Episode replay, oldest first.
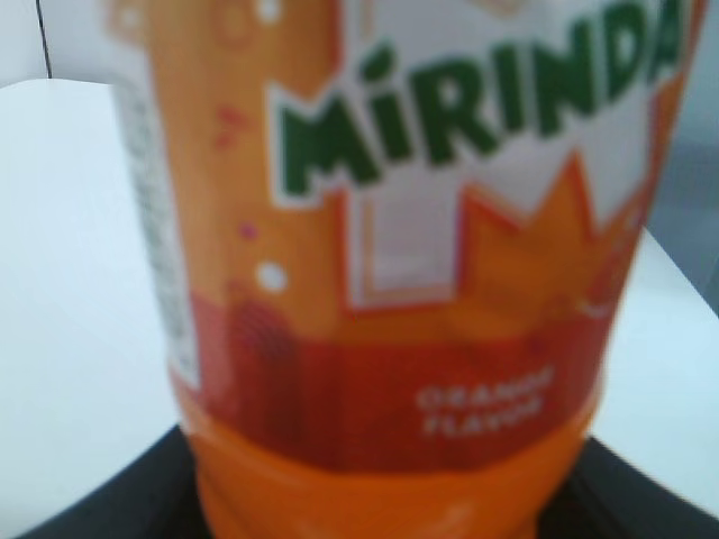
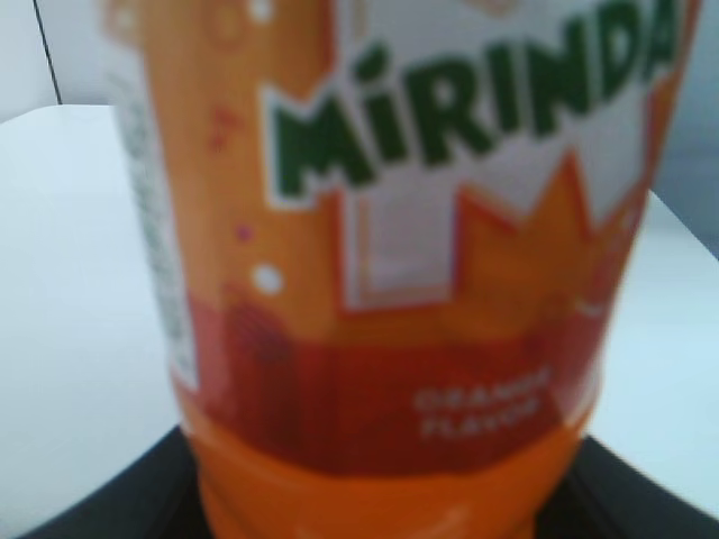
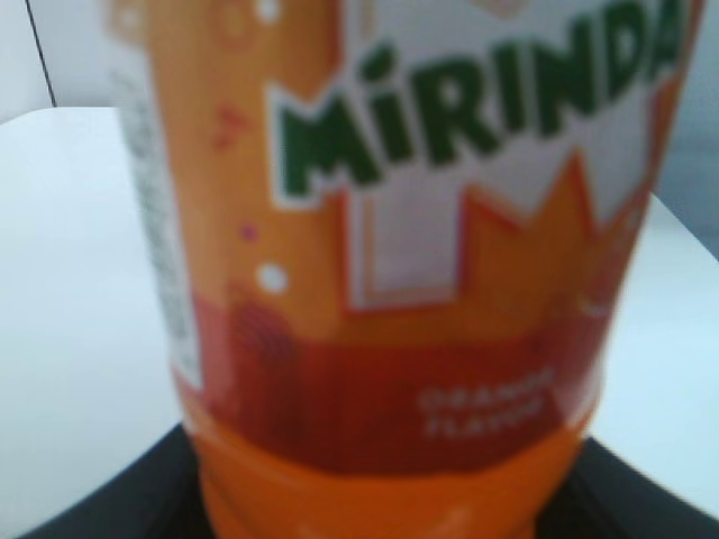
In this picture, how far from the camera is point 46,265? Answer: It's 320 mm away.
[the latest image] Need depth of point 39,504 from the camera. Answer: It's 204 mm away.
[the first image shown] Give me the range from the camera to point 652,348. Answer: Roughly 303 mm.
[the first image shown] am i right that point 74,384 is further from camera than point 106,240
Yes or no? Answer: no
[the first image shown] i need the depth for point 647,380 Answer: 281 mm.
